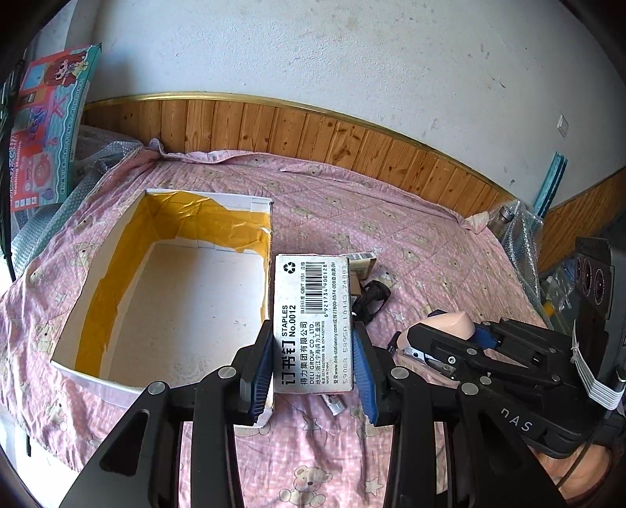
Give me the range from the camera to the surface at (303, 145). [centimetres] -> About 66.8 centimetres.
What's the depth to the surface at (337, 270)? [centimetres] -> About 11.9 centimetres.
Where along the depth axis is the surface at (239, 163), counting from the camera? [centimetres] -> About 66.5 centimetres.
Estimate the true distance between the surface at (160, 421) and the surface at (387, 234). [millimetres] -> About 631 millimetres.
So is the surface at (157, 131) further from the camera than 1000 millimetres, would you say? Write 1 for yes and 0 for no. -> 0
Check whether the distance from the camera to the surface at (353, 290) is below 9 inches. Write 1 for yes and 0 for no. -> 0
